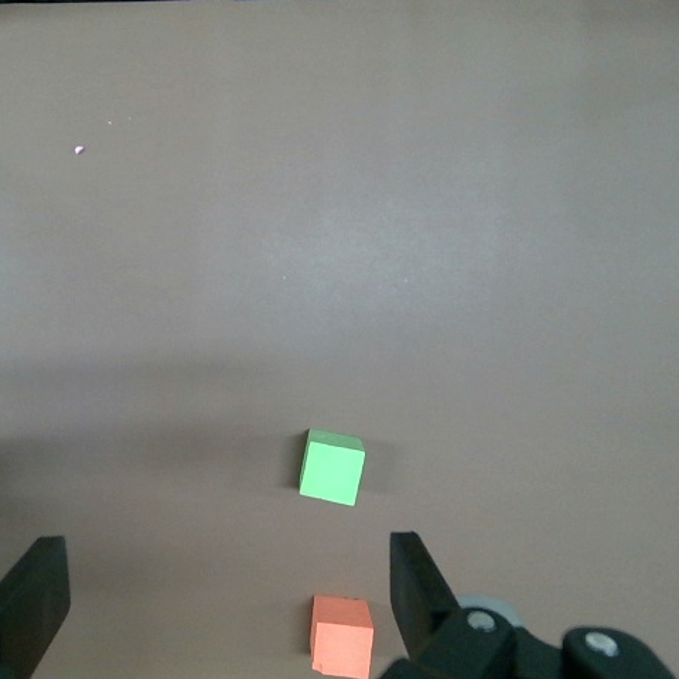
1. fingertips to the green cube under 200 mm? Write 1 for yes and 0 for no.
0
